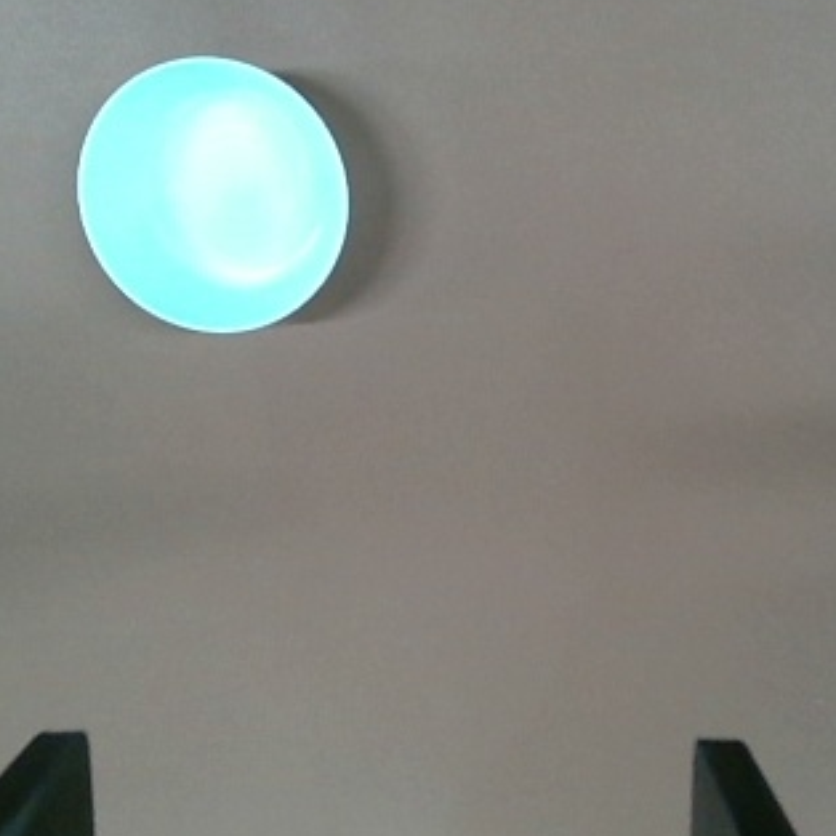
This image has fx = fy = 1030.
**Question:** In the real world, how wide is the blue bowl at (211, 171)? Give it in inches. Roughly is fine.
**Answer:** 5 in

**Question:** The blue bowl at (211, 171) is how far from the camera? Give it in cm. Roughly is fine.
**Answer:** 49 cm

